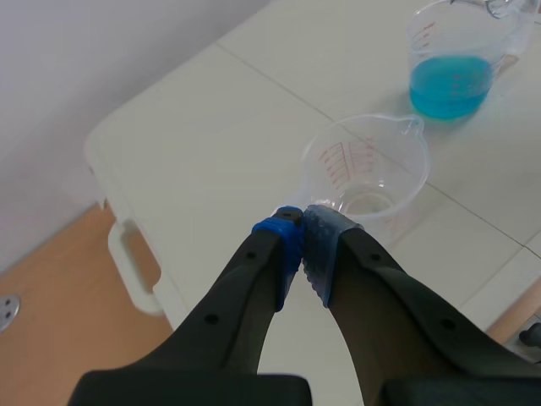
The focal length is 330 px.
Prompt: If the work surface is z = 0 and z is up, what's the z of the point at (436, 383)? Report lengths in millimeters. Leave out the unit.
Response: 239

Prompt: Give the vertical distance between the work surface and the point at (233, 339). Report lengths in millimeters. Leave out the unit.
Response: 232

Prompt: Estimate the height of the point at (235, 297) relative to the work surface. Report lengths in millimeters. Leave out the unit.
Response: 227

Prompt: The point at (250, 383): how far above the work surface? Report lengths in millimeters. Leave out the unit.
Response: 244

